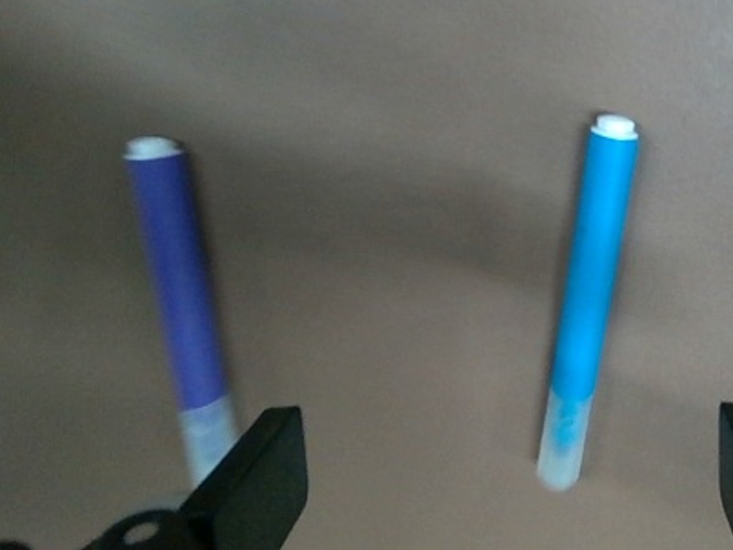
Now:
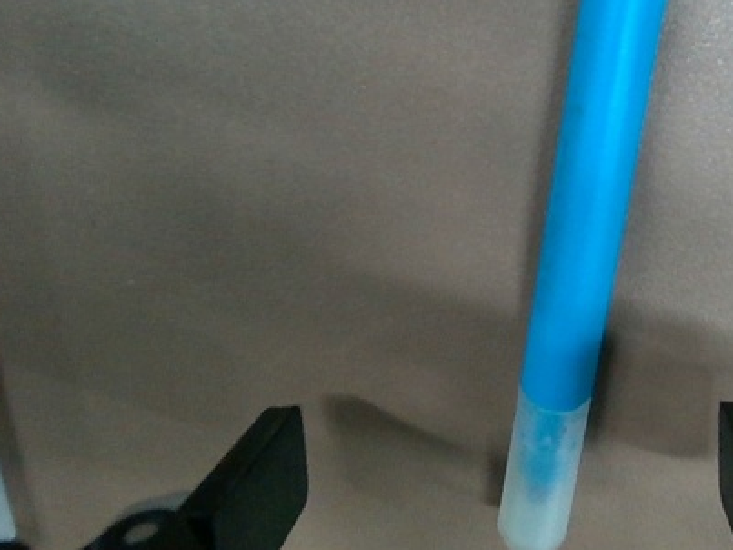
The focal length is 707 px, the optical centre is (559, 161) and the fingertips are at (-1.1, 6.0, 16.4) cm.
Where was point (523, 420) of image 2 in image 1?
[552, 406]
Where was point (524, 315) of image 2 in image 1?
[552, 344]
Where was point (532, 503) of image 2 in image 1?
[558, 456]
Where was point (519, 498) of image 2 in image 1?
[550, 453]
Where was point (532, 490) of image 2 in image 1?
[558, 448]
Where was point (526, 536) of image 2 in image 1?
[554, 476]
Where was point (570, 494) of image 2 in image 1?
[581, 451]
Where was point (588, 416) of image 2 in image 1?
[592, 403]
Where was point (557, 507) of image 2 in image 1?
[573, 458]
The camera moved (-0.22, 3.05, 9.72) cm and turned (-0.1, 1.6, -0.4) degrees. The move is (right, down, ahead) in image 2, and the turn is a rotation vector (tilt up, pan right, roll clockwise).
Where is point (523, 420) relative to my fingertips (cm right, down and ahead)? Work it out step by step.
Same point in image 1: (552, 406)
Lens distortion: small
With the camera's turn undone = (552, 406) rotated by (0.1, -1.6, 0.4) degrees = (531, 405)
Shift in y = 405 - 420 = -15 px
Pixels from centre = 405 - 161 = 244 px
Depth = (focal length * move down - pixels from centre * move ahead) / shift = (707 * 3.05 - 244 * 9.72) / (-15) = (2156.35 - 2371.68) / (-15) = -215.33 / (-15) = 14.4 cm
Right of the camera = (x - centre x) * depth / focal length = (523 - 559) * 14.4 / 707 = -0.7 cm
Down from the camera = (y - centre y) * depth / focal length = (420 - 161) * 14.4 / 707 = 5.3 cm
Offset = (right, down, depth) - fingertips = (-0.7, 5.3, 14.4) - (-1.1, 6.0, 16.4) = (0.4, -0.7, -2.0) cm
Would closing now pinch that exact spot? maybe
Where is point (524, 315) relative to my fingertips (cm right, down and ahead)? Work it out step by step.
Same point in image 1: (552, 344)
Lens distortion: small
With the camera's turn undone = (552, 344) rotated by (0.1, -1.6, 0.4) degrees = (531, 343)
Shift in y = 343 - 315 = 28 px
Pixels from centre = 343 - 161 = 182 px
Depth = (focal length * move down - pixels from centre * move ahead) / shift = (707 * 3.05 - 182 * 9.72) / 28 = (2156.35 - 1769.04) / 28 = 387.31 / 28 = 13.8 cm
Right of the camera = (x - centre x) * depth / focal length = (524 - 559) * 13.8 / 707 = -0.7 cm
Down from the camera = (y - centre y) * depth / focal length = (315 - 161) * 13.8 / 707 = 3.0 cm
Offset = (right, down, depth) - fingertips = (-0.7, 3.0, 13.8) - (-1.1, 6.0, 16.4) = (0.4, -3.0, -2.6) cm
Would closing now pinch that exact spot? no
